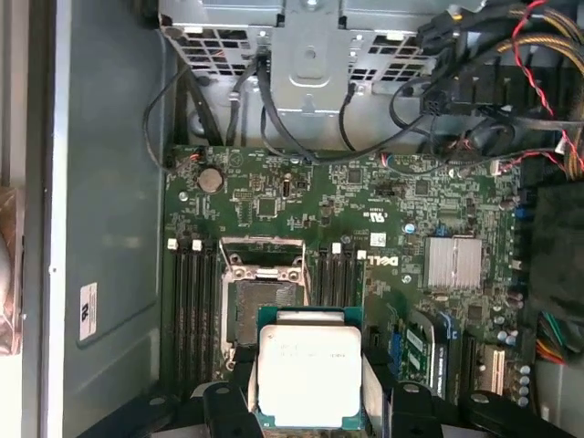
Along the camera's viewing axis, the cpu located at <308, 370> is 14.4 cm out.
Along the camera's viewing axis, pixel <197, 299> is 31.1 cm out.
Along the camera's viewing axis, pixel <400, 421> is 9.2 cm out.
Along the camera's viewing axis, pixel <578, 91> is 22.9 cm out.
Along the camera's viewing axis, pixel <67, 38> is 16.4 cm out.
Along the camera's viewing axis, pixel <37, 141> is 16.2 cm out.
